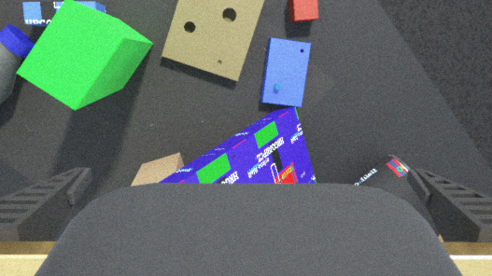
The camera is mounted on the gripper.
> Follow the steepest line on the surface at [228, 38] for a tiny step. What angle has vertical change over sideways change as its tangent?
0 degrees
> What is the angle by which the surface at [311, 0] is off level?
0 degrees
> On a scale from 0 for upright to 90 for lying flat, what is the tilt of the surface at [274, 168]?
39 degrees
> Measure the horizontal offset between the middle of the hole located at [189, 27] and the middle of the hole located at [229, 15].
4 centimeters
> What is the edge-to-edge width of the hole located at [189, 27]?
1 centimeter
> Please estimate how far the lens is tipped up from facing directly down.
13 degrees
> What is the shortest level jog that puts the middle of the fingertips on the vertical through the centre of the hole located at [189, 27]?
7 centimeters
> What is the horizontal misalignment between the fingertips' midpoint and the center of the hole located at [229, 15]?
8 centimeters
